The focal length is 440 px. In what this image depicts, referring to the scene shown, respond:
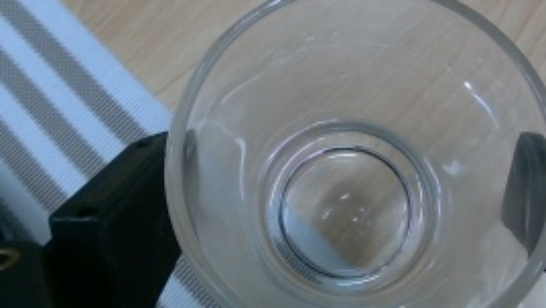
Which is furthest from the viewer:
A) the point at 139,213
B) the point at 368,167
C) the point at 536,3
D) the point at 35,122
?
the point at 35,122

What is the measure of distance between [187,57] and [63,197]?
8.7 centimetres

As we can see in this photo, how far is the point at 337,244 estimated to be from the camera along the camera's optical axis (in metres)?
0.166

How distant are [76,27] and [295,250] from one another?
0.162 m

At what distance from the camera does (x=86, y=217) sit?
70 mm

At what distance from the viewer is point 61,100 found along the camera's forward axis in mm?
224

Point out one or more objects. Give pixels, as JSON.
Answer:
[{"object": "glass", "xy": [360, 90]}]

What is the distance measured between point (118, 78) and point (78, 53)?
2.7cm

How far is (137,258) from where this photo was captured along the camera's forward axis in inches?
3.14

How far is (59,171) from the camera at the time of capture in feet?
0.707

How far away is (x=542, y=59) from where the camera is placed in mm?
188

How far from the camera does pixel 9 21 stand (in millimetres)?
240

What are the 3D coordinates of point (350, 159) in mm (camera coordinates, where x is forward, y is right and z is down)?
(164, 29, 2)

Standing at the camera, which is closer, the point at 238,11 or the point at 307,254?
the point at 307,254

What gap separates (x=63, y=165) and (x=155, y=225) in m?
0.149

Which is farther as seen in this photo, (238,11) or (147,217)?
(238,11)

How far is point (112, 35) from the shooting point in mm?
228

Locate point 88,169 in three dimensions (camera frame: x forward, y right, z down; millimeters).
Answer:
(213, -85, 7)
